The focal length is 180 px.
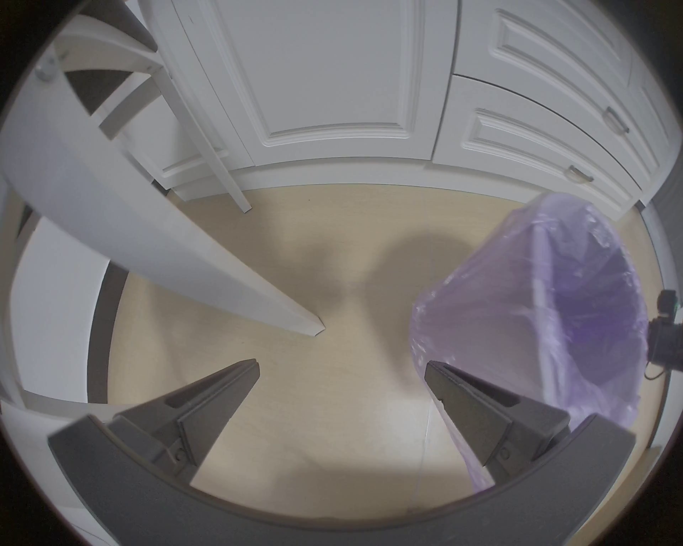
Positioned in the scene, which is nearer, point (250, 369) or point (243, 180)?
point (250, 369)

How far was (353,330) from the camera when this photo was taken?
1.007 ft

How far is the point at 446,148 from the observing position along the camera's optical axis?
287mm

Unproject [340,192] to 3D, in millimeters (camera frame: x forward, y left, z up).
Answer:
(425, 2, 197)

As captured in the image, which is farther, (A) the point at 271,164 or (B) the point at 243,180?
(B) the point at 243,180

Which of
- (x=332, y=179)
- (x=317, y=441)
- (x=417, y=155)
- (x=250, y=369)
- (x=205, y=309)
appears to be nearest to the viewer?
(x=250, y=369)

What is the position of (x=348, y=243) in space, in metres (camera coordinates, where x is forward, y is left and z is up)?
(0.370, -0.013, 0.061)

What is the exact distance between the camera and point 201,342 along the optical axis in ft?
1.076

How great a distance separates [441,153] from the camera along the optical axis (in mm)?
300

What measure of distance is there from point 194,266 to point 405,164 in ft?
1.380

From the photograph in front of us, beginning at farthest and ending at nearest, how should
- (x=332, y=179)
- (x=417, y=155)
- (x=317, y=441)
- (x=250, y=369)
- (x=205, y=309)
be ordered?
1. (x=332, y=179)
2. (x=205, y=309)
3. (x=417, y=155)
4. (x=317, y=441)
5. (x=250, y=369)

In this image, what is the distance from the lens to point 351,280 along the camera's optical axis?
13.43 inches

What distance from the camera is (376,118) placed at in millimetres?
262

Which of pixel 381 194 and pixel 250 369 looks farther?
pixel 381 194

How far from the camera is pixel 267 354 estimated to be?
30.7 cm

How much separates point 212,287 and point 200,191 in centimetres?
62.3

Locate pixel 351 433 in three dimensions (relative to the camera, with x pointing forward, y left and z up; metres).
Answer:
(0.243, -0.016, -0.262)

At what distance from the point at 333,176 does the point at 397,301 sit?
322 mm

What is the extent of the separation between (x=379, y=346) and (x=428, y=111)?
1.345 ft

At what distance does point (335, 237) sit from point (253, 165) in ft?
0.899

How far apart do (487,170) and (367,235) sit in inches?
12.18

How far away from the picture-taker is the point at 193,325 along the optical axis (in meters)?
0.345

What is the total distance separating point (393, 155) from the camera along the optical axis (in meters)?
0.329
